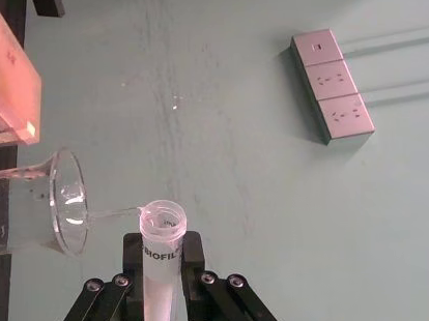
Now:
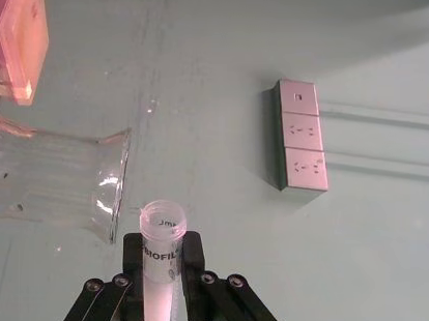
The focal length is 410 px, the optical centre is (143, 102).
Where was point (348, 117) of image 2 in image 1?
[376, 50]
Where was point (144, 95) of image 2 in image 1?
[165, 94]
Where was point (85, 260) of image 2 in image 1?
hidden
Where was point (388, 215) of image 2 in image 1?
out of view
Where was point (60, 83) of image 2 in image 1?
[84, 107]
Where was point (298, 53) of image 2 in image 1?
[305, 3]
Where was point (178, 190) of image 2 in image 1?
[224, 174]
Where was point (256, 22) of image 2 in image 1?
out of view
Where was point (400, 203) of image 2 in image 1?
out of view
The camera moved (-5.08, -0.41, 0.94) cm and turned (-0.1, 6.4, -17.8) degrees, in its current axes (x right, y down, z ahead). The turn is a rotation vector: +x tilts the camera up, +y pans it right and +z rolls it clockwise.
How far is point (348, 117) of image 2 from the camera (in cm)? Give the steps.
Same point in image 1: (376, 50)
Lens distortion: small
Without the rotation = (376, 50) rotated by (0.1, -6.4, 17.8) degrees = (324, 115)
Shift in x = 324 - 348 = -24 px
Pixels from centre = 324 - 143 = 181 px
Depth = (focal length × move right - pixels from centre × move ahead) / shift = (410 × (-5.08) - 181 × 0.94) / (-24) = (-2082.8 - 170.14) / (-24) = -2252.94 / (-24) = 93.9 cm
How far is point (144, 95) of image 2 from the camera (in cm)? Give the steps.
Same point in image 1: (165, 94)
Lens distortion: small
Without the rotation = (165, 94) rotated by (0.1, -6.4, 17.8) degrees = (121, 93)
Shift in x = 121 - 144 = -23 px
Pixels from centre = 121 - 143 = -22 px
Depth = (focal length × move right - pixels from centre × move ahead) / shift = (410 × (-5.08) - (-22) × 0.94) / (-23) = (-2082.8 - (-20.68)) / (-23) = -2062.12 / (-23) = 89.7 cm
